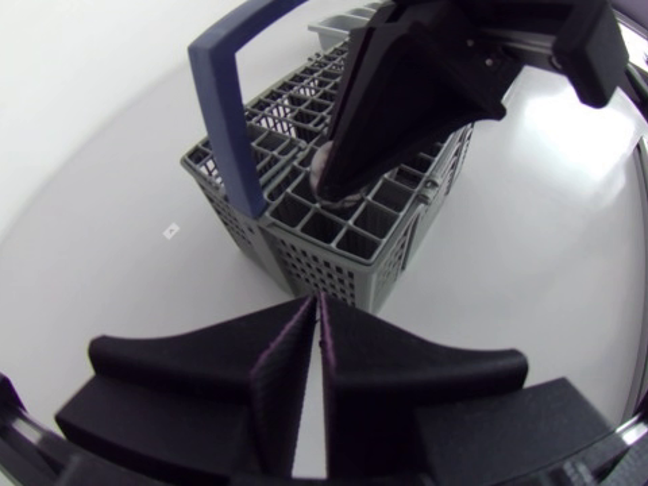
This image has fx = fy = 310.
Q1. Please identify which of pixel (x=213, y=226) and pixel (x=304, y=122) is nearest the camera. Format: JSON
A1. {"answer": "pixel (x=304, y=122)"}

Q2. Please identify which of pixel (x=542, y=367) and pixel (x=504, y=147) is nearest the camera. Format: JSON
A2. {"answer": "pixel (x=542, y=367)"}

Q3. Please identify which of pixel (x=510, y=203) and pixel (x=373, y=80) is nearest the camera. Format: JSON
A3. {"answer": "pixel (x=373, y=80)"}

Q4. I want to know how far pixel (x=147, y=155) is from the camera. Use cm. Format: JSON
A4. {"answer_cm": 38.5}

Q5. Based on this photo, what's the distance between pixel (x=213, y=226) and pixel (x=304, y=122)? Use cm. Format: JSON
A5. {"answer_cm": 16.1}

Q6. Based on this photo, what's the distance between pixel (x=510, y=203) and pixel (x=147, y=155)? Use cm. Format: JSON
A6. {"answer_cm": 47.9}

